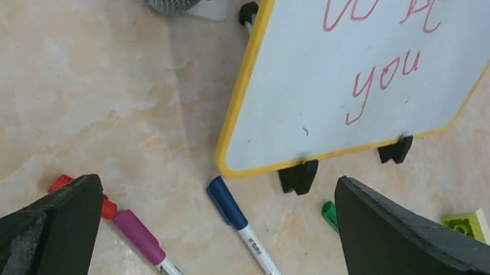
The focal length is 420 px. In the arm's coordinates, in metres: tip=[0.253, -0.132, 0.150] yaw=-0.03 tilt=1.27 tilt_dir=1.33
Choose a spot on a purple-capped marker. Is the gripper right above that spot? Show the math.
Purple-capped marker: at (129, 223)
Spot straight below the gripper: (89, 227)
Gap right in the picture ≈ 0.022 m
Gap up in the picture ≈ 0.003 m
Picture right, in the arm's axes = (cos(yaw), sin(yaw)) = (cos(-0.03), sin(-0.03)) = (1.000, -0.030)
Picture up, in the arm's axes = (-sin(yaw), cos(yaw)) = (0.030, 1.000)
Move = gap right × picture right + gap up × picture up = 0.022 × (1.000, -0.030) + 0.003 × (0.030, 1.000) = (0.022, 0.002) m
Target = tip + move = (0.253, -0.132) + (0.022, 0.002) = (0.275, -0.130) m
Length of the move = √(0.022² + 0.002²) = 0.022 m
Lined up (within 0.02 m)? 0.022 ≥ 0.02, so no
